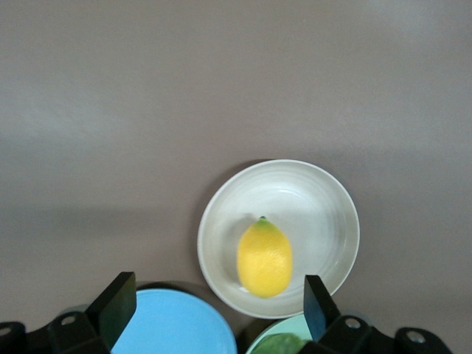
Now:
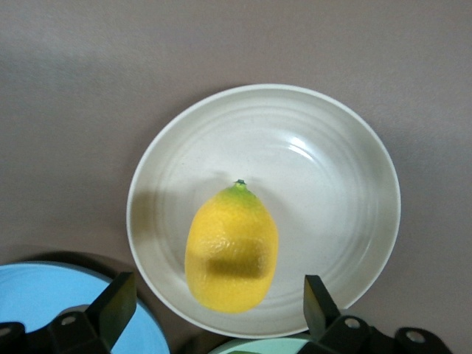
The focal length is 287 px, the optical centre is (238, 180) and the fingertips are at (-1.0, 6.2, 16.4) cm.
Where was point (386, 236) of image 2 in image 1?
[354, 234]
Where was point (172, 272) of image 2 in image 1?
[227, 283]
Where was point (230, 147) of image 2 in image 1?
[251, 197]
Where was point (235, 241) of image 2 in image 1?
[268, 251]
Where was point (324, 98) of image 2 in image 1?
[301, 163]
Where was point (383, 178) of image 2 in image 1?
[344, 200]
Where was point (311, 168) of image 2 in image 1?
[301, 201]
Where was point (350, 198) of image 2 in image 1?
[328, 215]
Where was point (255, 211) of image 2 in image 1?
[275, 232]
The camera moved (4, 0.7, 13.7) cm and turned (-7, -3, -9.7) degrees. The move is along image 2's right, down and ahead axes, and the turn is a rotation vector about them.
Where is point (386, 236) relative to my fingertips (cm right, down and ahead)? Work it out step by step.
Same point in image 1: (354, 234)
Lens distortion: small
With the camera's turn undone = (354, 234) rotated by (7, 3, 9.7) degrees = (361, 219)
Disparity in x = 361 - 386 = -25 px
Pixels from centre = 361 - 238 = 123 px
Depth = (focal length * move right - pixels from centre * move ahead) / disparity = (287 * 4 - 123 * 13.7) / (-25) = (1148 - 1685.1) / (-25) = -537.1 / (-25) = 21.5 cm
Right of the camera ~ 11.2 cm
Down from the camera ~ 4.3 cm
From the fingertips = (right, down, depth) - fingertips = (11.2, 4.3, 21.5) - (-1.0, 6.2, 16.4) = (12.2, -1.9, 5.1) cm
Is that point where the fingertips would close? no
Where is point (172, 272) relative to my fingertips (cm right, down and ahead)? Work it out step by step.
Same point in image 1: (227, 283)
Lens distortion: small
With the camera's turn undone = (227, 283) rotated by (7, 3, 9.7) degrees = (228, 243)
Disparity in x = 228 - 172 = 56 px
Pixels from centre = 228 - 238 = -10 px
Depth = (focal length * move right - pixels from centre * move ahead) / disparity = (287 * 4 - (-10) * 13.7) / 56 = (1148 - (-137)) / 56 = 1285 / 56 = 22.9 cm
Right of the camera = (x - centre x) * depth / focal length = (172 - 238) * 22.9 / 287 = -5.3 cm
Down from the camera = (y - centre y) * depth / focal length = (272 - 180) * 22.9 / 287 = 7.3 cm
From the fingertips = (right, down, depth) - fingertips = (-5.3, 7.3, 22.9) - (-1.0, 6.2, 16.4) = (-4.3, 1.1, 6.5) cm
Is that point where the fingertips would close? no
